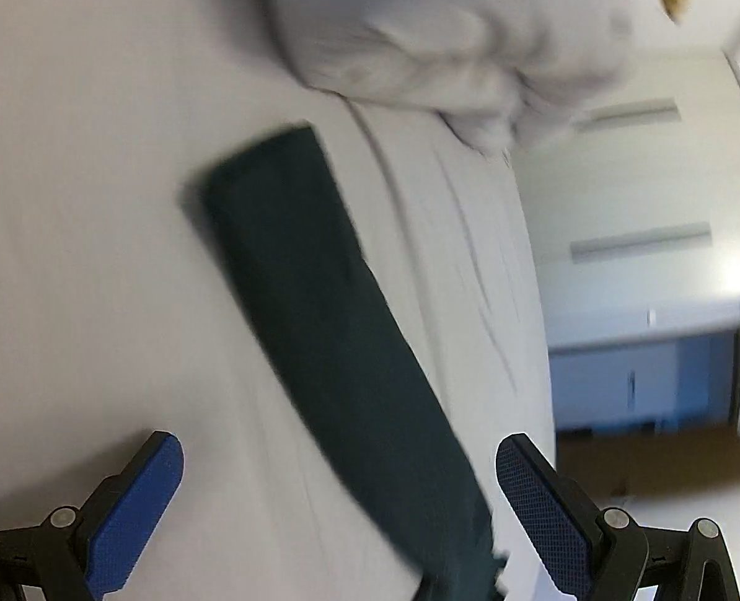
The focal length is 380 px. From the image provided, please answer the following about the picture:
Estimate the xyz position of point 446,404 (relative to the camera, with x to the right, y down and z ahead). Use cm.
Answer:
(8.5, 11.3, 40.7)

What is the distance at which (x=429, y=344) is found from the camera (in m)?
0.387

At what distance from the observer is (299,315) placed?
0.662 ft

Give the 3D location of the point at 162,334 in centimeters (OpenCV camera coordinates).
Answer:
(-8.3, 1.3, 13.8)

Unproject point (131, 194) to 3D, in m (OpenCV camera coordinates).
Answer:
(-0.097, -0.046, 0.133)

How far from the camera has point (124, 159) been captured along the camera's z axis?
131 millimetres

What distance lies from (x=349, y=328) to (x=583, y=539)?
0.628 ft

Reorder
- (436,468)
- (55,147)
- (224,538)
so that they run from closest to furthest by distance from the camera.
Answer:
(55,147), (224,538), (436,468)

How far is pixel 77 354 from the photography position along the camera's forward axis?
10.5 centimetres

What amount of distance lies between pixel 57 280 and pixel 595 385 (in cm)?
396.9

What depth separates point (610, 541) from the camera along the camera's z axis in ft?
0.192

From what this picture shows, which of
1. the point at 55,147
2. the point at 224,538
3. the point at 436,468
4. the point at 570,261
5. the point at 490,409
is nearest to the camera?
the point at 55,147

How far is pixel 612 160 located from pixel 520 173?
63.5 cm

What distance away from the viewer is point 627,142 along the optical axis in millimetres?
1860

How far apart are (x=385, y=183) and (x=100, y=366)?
0.303 meters

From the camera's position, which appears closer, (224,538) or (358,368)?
(224,538)

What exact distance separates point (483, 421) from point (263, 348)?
1.450 ft

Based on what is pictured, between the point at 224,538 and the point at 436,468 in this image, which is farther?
the point at 436,468

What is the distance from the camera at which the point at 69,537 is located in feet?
0.161

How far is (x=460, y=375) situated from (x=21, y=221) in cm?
45.9

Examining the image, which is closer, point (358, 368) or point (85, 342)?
point (85, 342)

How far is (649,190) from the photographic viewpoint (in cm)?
184.9

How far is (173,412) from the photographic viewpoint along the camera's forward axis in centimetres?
13.6
